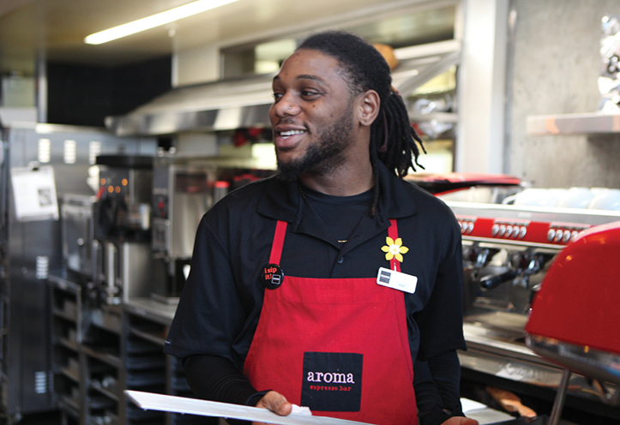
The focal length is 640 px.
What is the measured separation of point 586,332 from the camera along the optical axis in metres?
0.76

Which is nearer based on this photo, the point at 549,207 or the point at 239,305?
the point at 239,305

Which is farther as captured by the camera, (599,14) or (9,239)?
(9,239)

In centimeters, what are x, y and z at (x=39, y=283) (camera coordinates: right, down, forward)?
(-195, 51, 461)

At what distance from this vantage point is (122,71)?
6668 mm

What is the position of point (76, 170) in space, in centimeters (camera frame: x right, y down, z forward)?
(-179, -32, 491)

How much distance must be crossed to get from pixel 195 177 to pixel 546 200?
1783 millimetres

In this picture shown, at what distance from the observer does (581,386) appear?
1.74 metres

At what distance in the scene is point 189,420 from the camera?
9.78 ft

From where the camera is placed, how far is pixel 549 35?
287 cm

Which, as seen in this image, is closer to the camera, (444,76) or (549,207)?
(549,207)

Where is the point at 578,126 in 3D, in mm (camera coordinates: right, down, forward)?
(951, -305, 2268)

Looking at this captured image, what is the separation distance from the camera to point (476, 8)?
3.08 metres

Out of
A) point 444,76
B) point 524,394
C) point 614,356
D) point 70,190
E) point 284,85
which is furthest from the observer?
point 70,190

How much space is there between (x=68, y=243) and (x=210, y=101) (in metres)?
1.42

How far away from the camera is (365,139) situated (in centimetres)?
147

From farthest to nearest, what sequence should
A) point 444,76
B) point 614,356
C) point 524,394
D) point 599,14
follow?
point 444,76 → point 599,14 → point 524,394 → point 614,356

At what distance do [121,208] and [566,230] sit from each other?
2.59 m

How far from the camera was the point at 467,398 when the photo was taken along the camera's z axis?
2.13 m

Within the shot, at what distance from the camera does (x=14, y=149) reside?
15.3ft

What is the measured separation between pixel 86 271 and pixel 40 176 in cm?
66

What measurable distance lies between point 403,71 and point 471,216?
112 centimetres

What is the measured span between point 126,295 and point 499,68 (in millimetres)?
2253
